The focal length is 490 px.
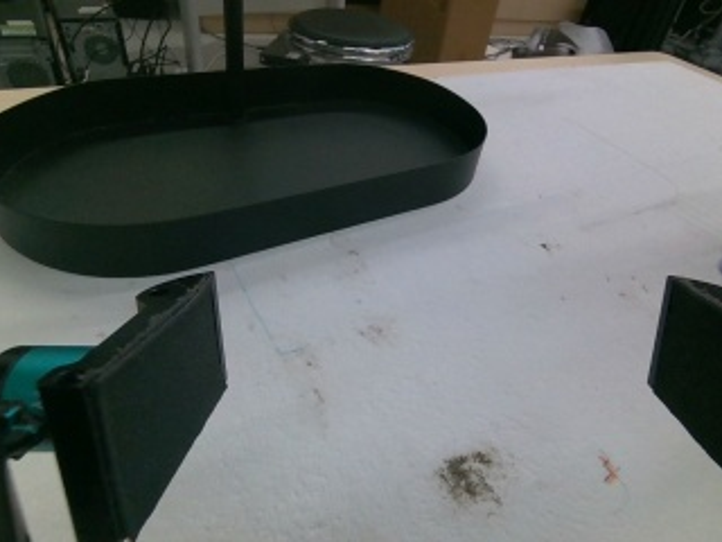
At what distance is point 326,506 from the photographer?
0.157 metres

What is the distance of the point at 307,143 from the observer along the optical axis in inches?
13.28

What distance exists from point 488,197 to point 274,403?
0.201 meters

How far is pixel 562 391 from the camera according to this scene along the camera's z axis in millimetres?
202

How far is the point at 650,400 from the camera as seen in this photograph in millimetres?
203

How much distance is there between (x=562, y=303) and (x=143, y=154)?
258mm

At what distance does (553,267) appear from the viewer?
10.49 inches

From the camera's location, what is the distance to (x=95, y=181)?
0.910ft

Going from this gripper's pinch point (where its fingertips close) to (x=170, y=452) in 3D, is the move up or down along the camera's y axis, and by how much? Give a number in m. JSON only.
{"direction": "down", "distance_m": 0.022}

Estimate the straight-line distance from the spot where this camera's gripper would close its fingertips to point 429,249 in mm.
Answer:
158

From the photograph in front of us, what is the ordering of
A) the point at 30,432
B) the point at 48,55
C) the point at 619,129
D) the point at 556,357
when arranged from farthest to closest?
the point at 48,55, the point at 619,129, the point at 556,357, the point at 30,432

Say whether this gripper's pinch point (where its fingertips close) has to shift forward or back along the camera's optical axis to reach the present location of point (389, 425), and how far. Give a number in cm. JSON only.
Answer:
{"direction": "forward", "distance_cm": 7.0}

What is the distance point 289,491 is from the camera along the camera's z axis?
0.159m

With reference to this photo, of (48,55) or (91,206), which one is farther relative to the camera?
(48,55)

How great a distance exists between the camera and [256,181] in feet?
0.966

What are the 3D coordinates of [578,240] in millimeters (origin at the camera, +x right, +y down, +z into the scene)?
(133, -19, 291)

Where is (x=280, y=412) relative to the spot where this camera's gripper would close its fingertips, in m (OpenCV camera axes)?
(-0.046, 0.046, 0.070)

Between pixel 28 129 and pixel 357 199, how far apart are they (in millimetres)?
192

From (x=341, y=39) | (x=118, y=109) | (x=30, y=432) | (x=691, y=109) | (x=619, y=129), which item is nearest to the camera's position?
(x=30, y=432)

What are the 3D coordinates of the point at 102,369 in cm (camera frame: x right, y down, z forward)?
(-3.2, 1.2, 6.2)

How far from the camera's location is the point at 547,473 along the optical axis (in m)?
0.173

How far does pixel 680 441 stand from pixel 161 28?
7.214 ft

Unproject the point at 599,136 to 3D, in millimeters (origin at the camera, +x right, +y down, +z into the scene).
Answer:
(211, -119, 421)

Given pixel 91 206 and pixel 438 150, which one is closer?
pixel 91 206

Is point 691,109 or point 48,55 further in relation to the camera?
point 48,55

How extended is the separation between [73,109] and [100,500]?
307 millimetres

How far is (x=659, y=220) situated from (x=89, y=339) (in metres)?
0.340
